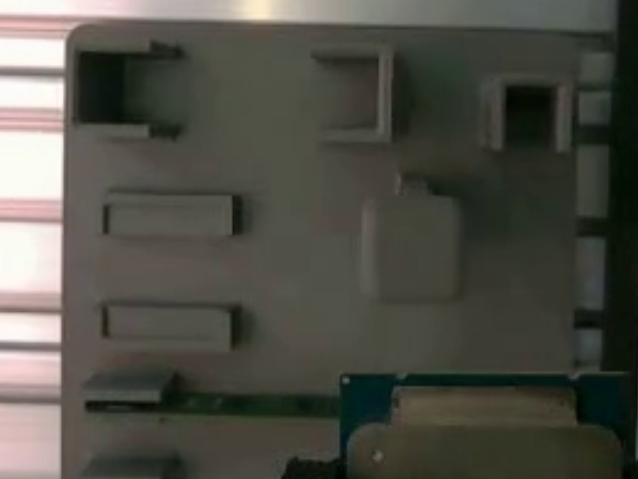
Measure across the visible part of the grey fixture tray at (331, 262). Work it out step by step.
Actual size ≈ 22.2 cm
Edge pixels: (62, 266), (585, 275)
Size in pixels = √((585 − 62)² + (275 − 266)²) = 523 px
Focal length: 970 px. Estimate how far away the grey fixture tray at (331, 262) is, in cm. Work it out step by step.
Depth = focal length × actual size / size in pixels = 970 × 22.2 / 523 = 41.2 cm
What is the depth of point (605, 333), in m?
0.412
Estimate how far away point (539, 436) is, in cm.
14.4
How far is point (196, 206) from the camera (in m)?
0.397
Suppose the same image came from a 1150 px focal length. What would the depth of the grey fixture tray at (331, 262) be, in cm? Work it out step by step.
Depth = focal length × actual size / size in pixels = 1150 × 22.2 / 523 = 48.8 cm
